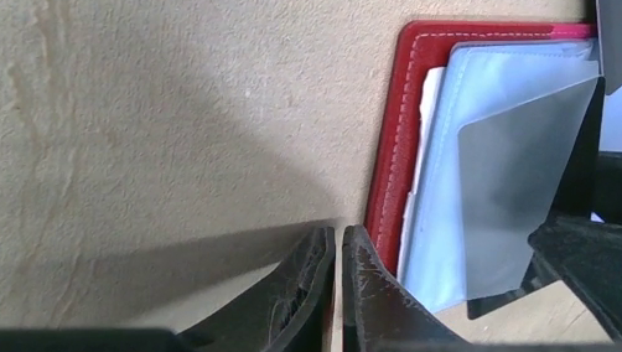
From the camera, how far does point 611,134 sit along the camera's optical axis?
20.1cm

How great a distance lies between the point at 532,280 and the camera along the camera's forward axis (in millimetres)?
197

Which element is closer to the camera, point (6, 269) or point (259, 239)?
point (6, 269)

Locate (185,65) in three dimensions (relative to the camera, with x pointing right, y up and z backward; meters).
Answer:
(-0.025, 0.022, -0.109)

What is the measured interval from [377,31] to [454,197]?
0.202 ft

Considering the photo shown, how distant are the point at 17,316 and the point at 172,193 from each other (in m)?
0.040

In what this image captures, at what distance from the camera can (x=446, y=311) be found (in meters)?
0.201

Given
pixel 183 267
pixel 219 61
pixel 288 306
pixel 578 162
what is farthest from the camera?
pixel 578 162

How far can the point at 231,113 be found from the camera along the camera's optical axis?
0.393 feet

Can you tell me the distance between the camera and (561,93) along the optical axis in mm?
161

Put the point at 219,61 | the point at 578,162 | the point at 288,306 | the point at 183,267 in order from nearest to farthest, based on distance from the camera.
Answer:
the point at 288,306, the point at 219,61, the point at 183,267, the point at 578,162

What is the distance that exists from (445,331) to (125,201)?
76 millimetres

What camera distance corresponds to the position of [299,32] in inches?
4.65

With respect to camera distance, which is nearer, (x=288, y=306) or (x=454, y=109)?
(x=288, y=306)

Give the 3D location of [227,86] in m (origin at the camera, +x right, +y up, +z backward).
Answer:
(-0.018, 0.019, -0.116)

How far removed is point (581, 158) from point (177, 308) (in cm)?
13.5

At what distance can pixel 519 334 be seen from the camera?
0.880ft

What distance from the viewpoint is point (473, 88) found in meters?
0.146

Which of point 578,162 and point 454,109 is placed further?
point 578,162

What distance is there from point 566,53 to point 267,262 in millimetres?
113

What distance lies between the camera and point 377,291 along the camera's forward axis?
0.311 feet

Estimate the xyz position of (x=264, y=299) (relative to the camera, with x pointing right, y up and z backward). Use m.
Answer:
(-0.008, -0.021, -0.093)
